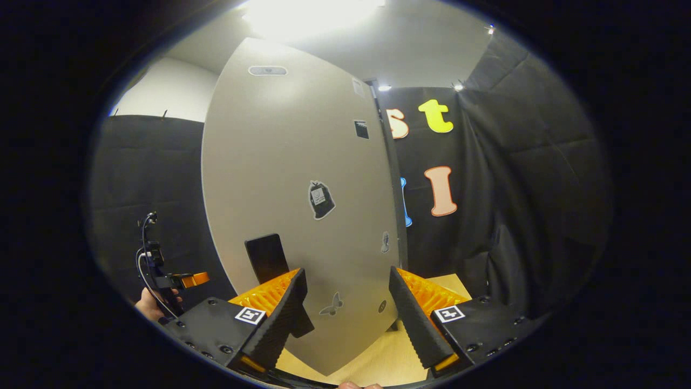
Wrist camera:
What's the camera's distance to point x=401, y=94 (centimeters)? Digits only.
89.2
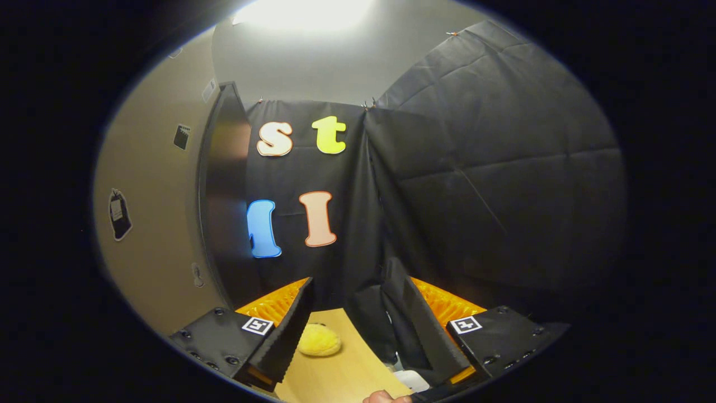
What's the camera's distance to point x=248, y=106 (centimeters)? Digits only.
72.8
